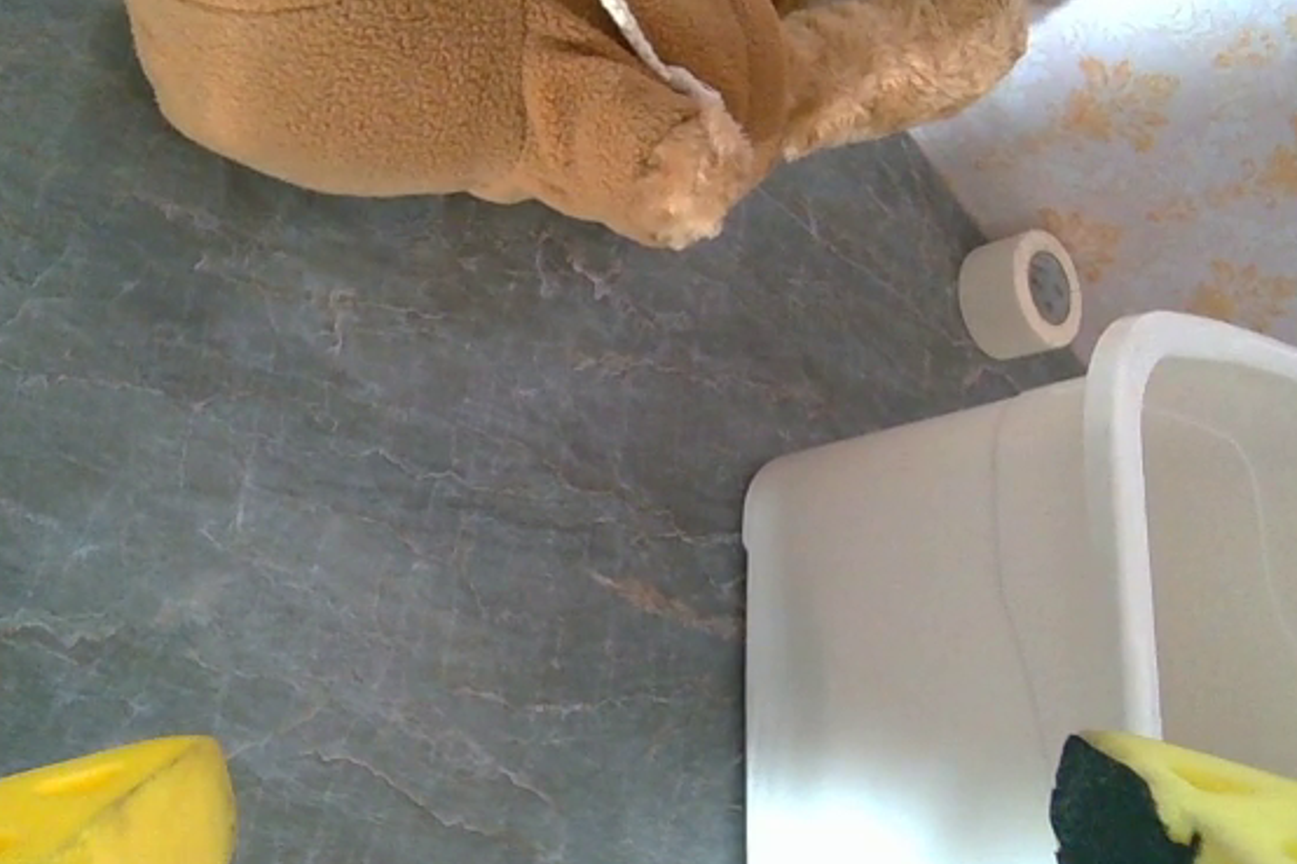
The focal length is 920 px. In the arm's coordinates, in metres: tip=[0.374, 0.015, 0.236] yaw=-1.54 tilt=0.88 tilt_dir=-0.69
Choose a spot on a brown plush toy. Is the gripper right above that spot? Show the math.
Brown plush toy: pixel (502, 40)
Where the gripper would land: (178, 666)
Error right in the image ≈ 0.054 m
Error up in the image ≈ 0.171 m
Image right, in the arm's axes = (cos(yaw), sin(yaw)) = (cos(-1.54), sin(-1.54)) = (0.031, -1.000)
Image up, in the arm's axes = (-sin(yaw), cos(yaw)) = (1.000, 0.031)
Move = error right × image right + error up × image up = 0.054 × (0.031, -1.000) + 0.171 × (1.000, 0.031) = (0.173, -0.049) m
Goal = tip + move = (0.374, 0.015) + (0.173, -0.049) = (0.547, -0.034) m
Distance to move = √(0.173² + (-0.049)²) = 0.180 m
Lined up (within 0.02 m)? 0.180 ≥ 0.02, so no
